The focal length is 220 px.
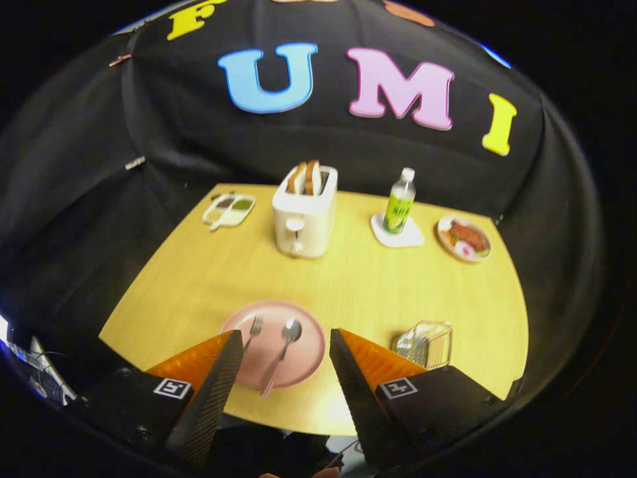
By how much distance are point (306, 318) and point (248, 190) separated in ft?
2.073

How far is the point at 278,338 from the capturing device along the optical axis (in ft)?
1.195

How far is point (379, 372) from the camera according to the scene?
8.7cm

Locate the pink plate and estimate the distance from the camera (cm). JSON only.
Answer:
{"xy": [306, 355], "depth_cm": 33.6}

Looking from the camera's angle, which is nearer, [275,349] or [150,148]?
[275,349]

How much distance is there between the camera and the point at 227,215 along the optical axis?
2.132 ft

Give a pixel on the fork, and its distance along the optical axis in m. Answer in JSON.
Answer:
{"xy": [253, 330], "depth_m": 0.371}

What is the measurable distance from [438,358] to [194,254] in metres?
0.661

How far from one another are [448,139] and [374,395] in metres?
0.808

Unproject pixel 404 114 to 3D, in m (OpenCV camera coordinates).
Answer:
(0.287, -0.449, 0.542)

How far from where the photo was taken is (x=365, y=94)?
1.678 ft

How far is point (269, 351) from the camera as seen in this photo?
342mm

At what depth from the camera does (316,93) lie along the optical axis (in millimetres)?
530

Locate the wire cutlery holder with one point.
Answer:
[426, 344]

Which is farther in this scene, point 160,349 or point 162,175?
point 162,175

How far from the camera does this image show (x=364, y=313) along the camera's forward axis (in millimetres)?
413

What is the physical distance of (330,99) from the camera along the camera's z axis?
0.543 meters

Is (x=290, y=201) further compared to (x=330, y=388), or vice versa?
(x=290, y=201)

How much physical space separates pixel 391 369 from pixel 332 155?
738 mm

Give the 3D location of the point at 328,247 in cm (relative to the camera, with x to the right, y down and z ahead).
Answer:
(2.7, 2.4, 56.4)
